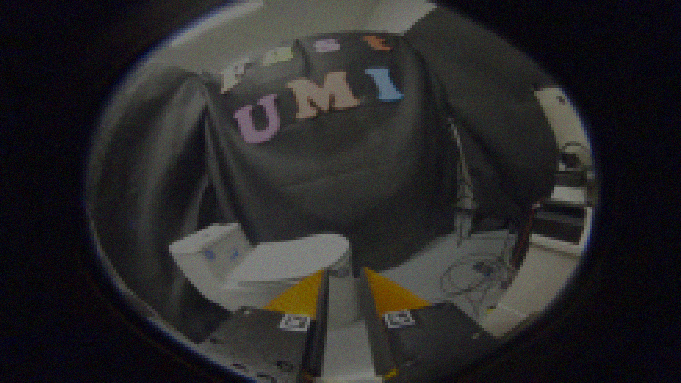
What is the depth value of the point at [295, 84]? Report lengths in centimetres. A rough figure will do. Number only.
73
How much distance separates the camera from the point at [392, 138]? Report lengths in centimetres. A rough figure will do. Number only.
84
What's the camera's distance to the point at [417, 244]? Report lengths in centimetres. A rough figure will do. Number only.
100
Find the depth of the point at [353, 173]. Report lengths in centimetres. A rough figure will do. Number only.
86
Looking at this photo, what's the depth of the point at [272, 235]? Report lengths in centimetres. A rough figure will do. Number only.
88
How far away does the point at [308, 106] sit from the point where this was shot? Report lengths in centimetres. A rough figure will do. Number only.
77
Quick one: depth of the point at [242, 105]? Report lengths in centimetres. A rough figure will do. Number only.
74
